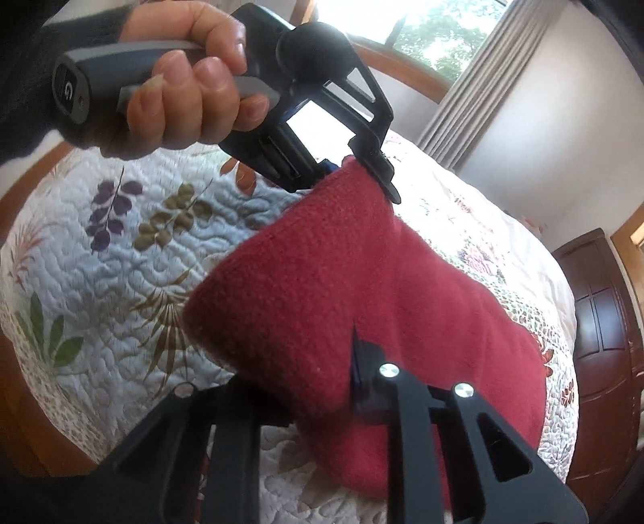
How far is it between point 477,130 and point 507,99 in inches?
13.04

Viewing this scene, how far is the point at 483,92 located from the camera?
100.9 centimetres

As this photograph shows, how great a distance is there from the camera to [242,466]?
0.042 metres

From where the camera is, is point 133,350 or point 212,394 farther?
point 133,350

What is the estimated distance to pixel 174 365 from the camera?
0.513 feet

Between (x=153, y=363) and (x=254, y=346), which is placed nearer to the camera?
(x=254, y=346)

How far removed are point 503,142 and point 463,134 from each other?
11.88 inches

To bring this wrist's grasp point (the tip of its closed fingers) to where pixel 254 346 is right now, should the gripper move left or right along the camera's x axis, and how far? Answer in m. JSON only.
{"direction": "left", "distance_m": 0.023}

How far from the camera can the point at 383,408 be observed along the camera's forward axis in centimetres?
7.2

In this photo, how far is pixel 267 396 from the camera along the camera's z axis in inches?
2.99

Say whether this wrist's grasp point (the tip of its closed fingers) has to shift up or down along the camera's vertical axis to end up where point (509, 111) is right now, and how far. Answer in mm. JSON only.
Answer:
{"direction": "up", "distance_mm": 990}

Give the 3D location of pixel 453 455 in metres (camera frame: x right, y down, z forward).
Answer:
(0.042, 0.062, 0.053)

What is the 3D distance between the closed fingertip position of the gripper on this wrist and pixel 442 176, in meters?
1.036

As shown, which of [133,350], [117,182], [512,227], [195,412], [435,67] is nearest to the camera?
[195,412]

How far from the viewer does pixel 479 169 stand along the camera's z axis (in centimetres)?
141.7

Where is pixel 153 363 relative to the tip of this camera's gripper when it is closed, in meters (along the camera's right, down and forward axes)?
(-0.135, 0.043, 0.020)

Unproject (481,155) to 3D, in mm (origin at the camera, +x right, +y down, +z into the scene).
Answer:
(1082, -736, 1337)

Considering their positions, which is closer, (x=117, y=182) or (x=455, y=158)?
(x=117, y=182)

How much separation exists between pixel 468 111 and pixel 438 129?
255 millimetres

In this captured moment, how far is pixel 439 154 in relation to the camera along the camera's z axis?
4.839ft

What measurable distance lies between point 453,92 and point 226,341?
5.656 feet

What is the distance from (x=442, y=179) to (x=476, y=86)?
840 mm

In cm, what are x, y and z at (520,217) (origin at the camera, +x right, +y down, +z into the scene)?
(146.9, -34.0, 140.1)

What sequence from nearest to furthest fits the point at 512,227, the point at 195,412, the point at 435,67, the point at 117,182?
the point at 195,412 < the point at 117,182 < the point at 512,227 < the point at 435,67

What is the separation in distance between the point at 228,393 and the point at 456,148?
1.801 m

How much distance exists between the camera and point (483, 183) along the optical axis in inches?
57.94

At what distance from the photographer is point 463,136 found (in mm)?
1293
